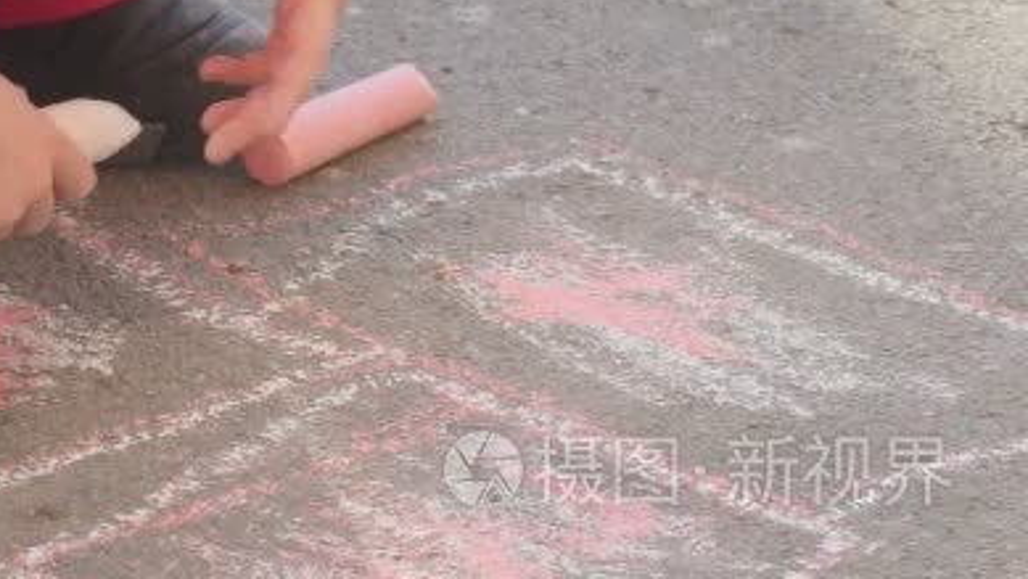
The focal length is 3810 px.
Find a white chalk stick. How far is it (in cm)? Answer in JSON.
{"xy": [72, 122], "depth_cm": 143.3}
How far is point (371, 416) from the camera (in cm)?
138.4
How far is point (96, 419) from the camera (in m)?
1.378
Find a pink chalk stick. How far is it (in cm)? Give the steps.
Position in the image: (342, 125)
Opposite edges: (247, 170), (429, 83)
Apparent size = √((429 − 247)² + (170 − 83)²) = 202 px
Actual size ≈ 8.2 cm
Distance = focal length × actual size ÷ apparent size = 3810 × 8.2 ÷ 202 = 154.7 cm
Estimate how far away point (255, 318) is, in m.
1.444
